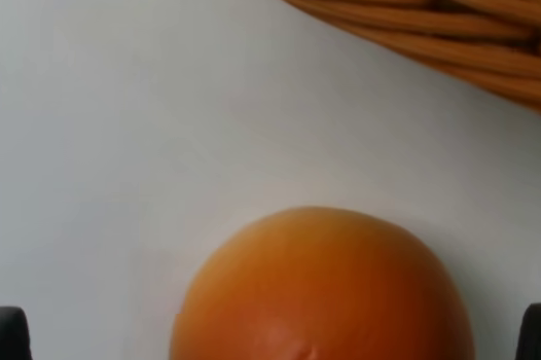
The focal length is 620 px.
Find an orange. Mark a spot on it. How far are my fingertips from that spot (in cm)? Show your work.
Where the fingertips would meet: pixel (266, 322), depth ≈ 12.0 cm
Orange: pixel (323, 312), depth ≈ 12.3 cm
Forward = object depth - fingertip depth = 12.3 - 12.0 = 0.3 cm
Right of the fingertips ≈ 1.1 cm
Down from the fingertips ≈ -0.1 cm
Straight-line distance = √(forward² + right² + down²) = √(0.3² + 1.1² + (-0.1)²) = 1.1 cm
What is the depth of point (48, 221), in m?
0.16
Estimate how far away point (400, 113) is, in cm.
15.6
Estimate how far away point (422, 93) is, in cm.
15.5
